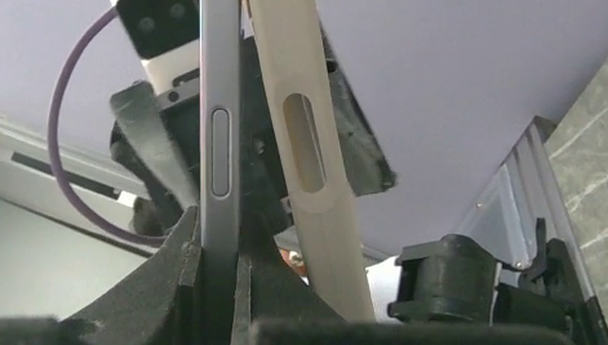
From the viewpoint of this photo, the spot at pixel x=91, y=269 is 3.255 m away.
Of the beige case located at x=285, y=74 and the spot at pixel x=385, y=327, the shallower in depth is the spot at pixel x=385, y=327.
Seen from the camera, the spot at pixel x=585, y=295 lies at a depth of 0.512 m.
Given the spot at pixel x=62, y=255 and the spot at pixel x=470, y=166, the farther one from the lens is the spot at pixel x=62, y=255.
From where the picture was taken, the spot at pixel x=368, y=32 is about 0.673 m away.
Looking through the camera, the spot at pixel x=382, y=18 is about 0.660 m away.
